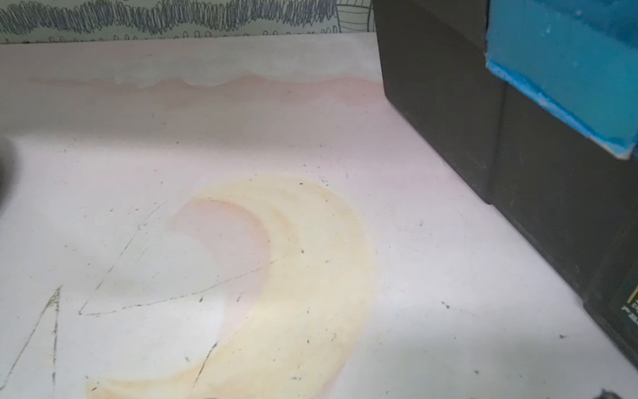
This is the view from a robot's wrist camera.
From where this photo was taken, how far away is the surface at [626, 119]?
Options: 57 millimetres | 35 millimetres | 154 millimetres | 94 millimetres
94 millimetres
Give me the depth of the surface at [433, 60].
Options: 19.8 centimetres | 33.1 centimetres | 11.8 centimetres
19.8 centimetres
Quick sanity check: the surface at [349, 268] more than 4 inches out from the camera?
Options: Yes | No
Yes
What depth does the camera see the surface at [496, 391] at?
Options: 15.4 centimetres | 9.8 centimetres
15.4 centimetres
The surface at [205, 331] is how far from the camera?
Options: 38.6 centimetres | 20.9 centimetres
20.9 centimetres
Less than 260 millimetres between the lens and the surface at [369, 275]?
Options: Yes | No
Yes
